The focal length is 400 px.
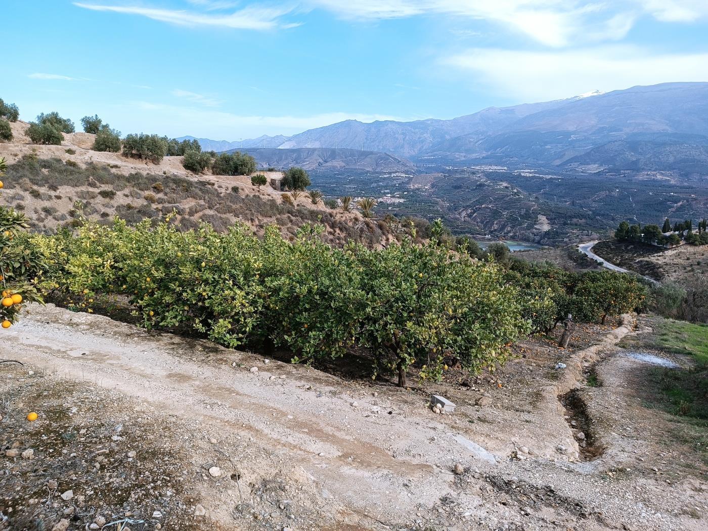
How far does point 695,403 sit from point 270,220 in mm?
35356

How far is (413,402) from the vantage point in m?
8.37

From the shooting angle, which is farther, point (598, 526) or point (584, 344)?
point (584, 344)

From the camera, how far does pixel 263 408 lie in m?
6.89

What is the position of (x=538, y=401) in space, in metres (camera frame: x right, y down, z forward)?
(4.69, 3.44, 10.03)

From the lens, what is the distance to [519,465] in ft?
21.2

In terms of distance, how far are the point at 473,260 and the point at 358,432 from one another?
230 inches

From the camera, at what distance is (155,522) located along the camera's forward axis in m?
3.78

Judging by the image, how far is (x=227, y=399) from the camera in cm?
698

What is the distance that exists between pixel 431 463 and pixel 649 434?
225 inches

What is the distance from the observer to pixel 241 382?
7801mm

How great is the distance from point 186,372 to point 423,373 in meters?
4.79

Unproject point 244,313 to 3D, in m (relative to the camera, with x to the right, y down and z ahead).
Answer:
(-2.59, 1.14, 9.32)

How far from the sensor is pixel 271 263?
9719 millimetres

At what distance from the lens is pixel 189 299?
8914 mm

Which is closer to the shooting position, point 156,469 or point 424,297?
point 156,469

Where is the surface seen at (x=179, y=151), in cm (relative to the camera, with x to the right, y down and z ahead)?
(-2591, -1696, 5881)

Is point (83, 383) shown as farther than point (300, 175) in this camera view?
No

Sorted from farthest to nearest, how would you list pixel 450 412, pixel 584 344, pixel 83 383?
pixel 584 344, pixel 450 412, pixel 83 383

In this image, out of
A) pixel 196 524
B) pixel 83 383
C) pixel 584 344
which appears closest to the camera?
pixel 196 524

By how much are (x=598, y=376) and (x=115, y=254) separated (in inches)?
610

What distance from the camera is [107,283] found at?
10.7 meters

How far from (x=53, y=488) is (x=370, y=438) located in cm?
421
